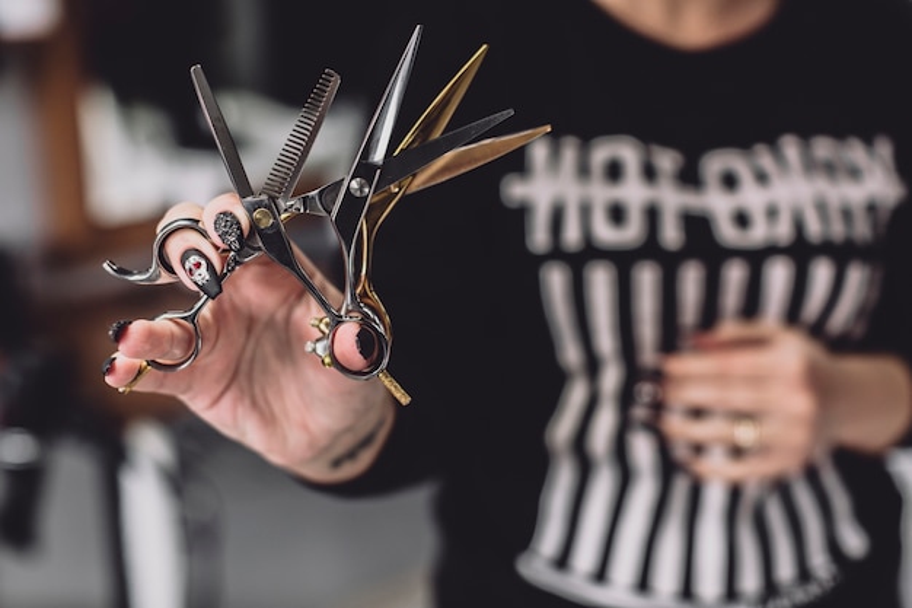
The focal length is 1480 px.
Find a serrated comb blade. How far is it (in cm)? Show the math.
Location: (300, 139)
Opposite edges: (273, 197), (334, 72)
Size in the image = √((334 - 273)² + (197 - 72)²) = 139 px
Physical size ≈ 5.7 cm
Depth = focal length · physical size / size in the image = 1480 · 5.7 / 139 = 60.7 cm
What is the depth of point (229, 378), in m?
0.674
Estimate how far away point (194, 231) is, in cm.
60.2
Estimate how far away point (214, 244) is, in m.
0.601
